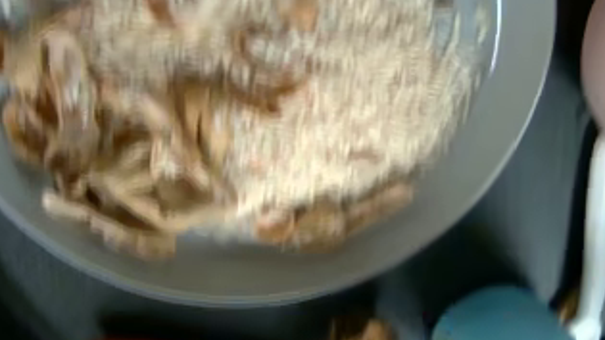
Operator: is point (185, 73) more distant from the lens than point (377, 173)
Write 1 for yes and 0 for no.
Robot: 0
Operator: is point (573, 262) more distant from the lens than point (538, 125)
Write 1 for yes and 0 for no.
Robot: 1
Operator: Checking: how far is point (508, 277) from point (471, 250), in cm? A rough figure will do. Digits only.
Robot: 3
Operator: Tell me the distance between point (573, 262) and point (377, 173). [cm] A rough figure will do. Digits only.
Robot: 12
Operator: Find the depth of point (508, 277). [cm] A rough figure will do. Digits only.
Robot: 28
